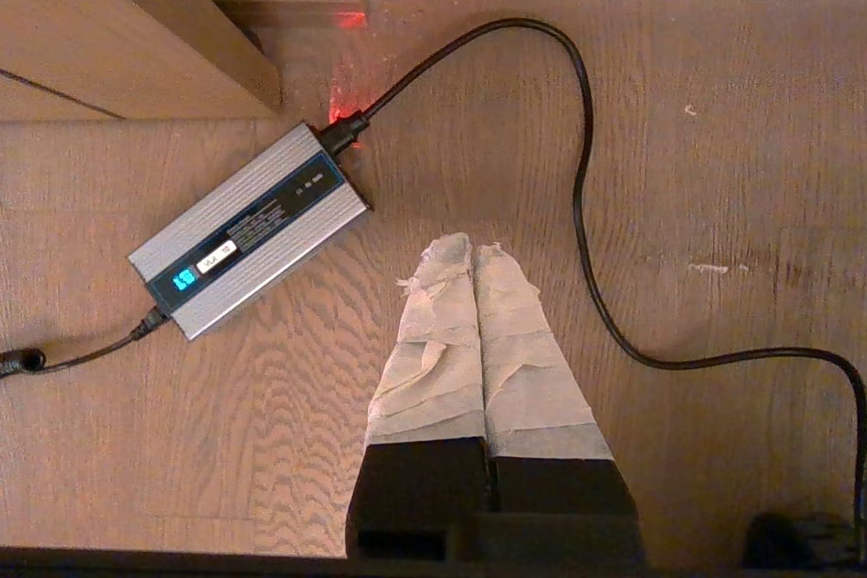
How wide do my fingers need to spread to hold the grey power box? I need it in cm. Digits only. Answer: 10.1
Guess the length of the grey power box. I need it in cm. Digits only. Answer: 21.1
